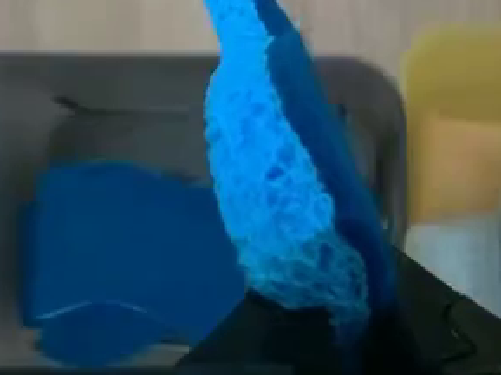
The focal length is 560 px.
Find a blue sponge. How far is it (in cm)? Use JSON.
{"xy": [297, 205], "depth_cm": 7.7}
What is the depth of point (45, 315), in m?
0.24
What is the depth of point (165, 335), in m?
0.24
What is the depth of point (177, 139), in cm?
29.7
